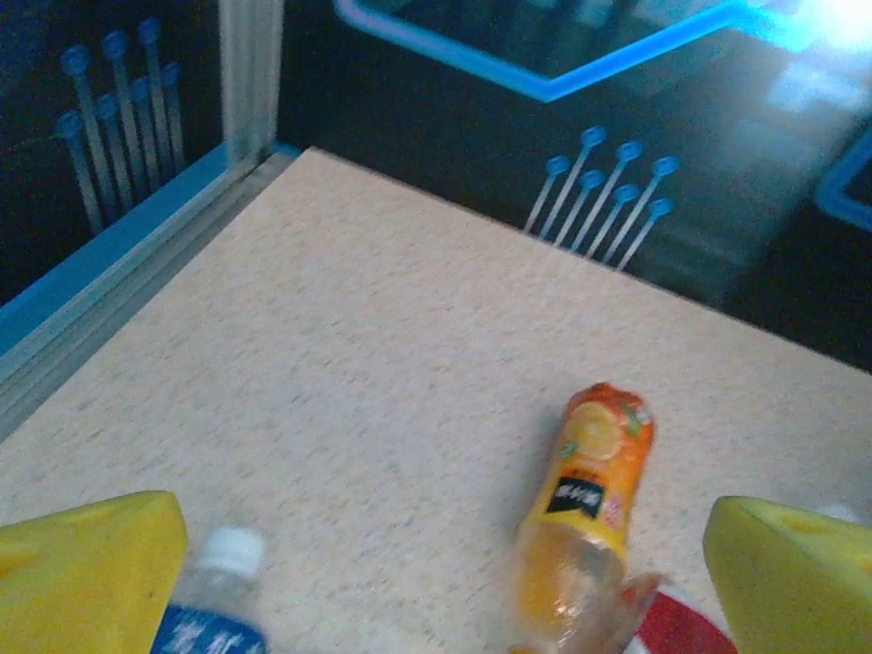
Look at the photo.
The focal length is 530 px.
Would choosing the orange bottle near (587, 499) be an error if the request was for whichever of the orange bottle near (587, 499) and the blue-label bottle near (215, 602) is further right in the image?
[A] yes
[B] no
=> B
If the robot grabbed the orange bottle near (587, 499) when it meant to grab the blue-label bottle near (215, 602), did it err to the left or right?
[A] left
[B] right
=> B
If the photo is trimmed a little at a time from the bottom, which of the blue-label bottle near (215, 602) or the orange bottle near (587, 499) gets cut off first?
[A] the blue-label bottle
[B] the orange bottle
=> A
